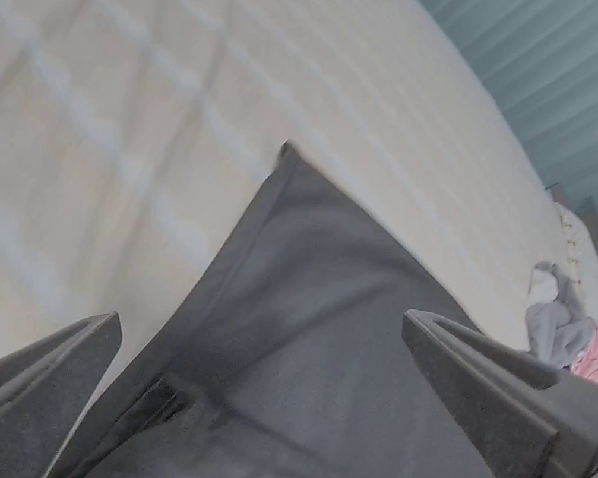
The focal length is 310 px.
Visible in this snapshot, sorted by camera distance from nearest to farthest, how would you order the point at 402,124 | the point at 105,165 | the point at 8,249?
the point at 8,249 → the point at 105,165 → the point at 402,124

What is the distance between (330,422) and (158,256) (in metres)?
0.159

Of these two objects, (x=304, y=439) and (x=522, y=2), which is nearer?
(x=304, y=439)

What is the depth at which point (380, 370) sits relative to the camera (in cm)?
24.6

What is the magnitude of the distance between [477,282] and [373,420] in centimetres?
27.3

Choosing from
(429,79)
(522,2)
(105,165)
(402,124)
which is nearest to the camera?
(105,165)

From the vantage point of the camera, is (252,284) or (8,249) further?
(252,284)

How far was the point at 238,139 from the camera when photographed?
8.59 inches

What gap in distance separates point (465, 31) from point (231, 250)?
1428 mm

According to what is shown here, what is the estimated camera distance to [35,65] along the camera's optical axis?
0.127 m

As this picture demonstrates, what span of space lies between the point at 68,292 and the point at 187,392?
0.261 ft

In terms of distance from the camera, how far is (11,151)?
117 millimetres

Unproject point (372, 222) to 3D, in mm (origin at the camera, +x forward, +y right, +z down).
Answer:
(285, 68, -14)

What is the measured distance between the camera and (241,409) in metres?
0.169

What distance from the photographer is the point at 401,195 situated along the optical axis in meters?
0.341

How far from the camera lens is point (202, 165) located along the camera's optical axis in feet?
0.637

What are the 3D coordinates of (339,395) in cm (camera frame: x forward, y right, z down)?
(21.5, 3.0, 11.2)

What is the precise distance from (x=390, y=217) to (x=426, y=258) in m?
0.069

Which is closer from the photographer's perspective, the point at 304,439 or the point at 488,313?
the point at 304,439

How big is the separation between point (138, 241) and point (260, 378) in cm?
10.8

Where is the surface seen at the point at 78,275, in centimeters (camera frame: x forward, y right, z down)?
(13.3, -10.9, 2.3)

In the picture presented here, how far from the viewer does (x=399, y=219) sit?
1.068 ft

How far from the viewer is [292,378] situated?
0.195 meters
